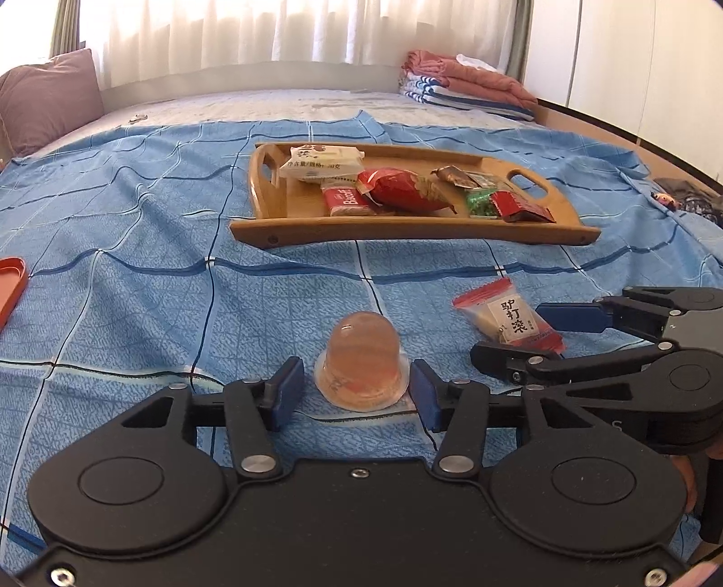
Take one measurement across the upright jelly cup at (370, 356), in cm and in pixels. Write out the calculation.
Physical span ≈ 4.4 cm
Endpoints: (343, 409), (389, 321)
Span in the image = √((389 - 343)² + (409 - 321)²) = 99 px
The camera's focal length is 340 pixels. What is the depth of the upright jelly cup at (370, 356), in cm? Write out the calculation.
Depth = focal length · physical span / span in the image = 340 · 4.4 / 99 = 15.1 cm
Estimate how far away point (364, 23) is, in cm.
123.0
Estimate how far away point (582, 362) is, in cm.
11.5
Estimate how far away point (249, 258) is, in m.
0.220
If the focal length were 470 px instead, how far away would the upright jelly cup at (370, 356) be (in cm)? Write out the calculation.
Depth = focal length · physical span / span in the image = 470 · 4.4 / 99 = 20.9 cm
